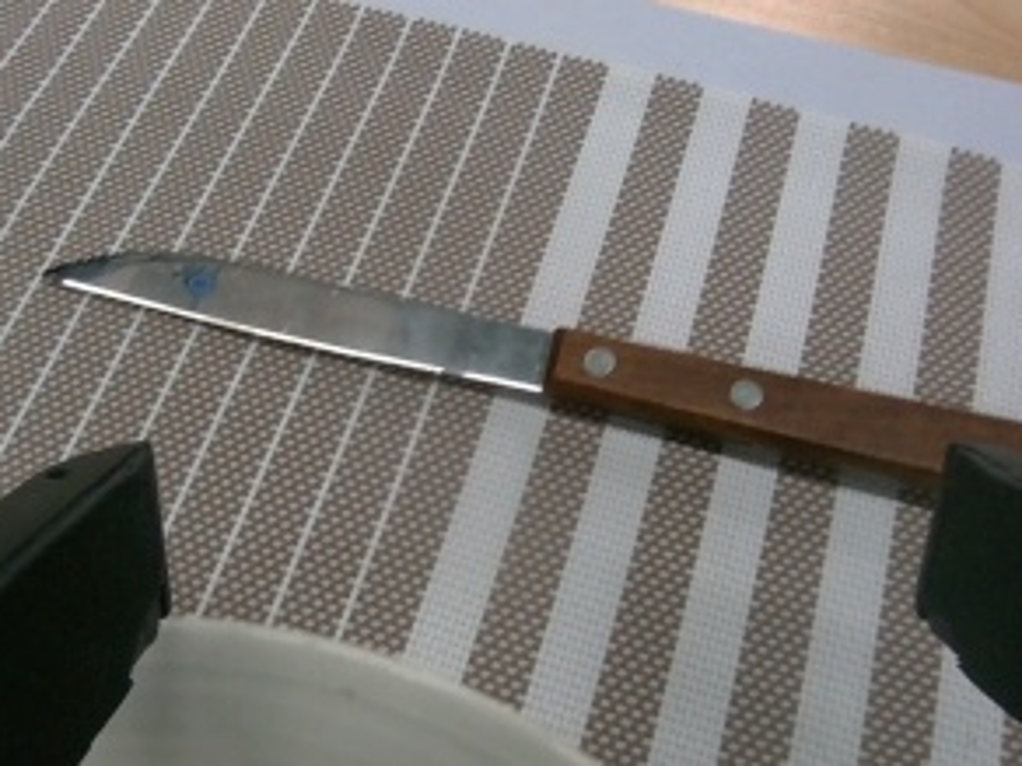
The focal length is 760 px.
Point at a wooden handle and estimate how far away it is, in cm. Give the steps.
Location: (841, 428)
Edges: (811, 455), (825, 387)
Span in the image = √((825 − 811)² + (455 − 387)²) = 69 px
Actual span ≈ 1.3 cm
Depth = focal length × actual span ÷ span in the image = 760 × 1.3 ÷ 69 = 14.3 cm
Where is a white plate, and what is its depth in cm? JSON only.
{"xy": [281, 736], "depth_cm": 10.1}
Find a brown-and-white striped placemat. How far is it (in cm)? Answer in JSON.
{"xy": [645, 582], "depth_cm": 13.8}
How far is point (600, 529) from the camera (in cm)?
14.2
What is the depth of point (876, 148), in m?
0.172
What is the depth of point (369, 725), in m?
0.100
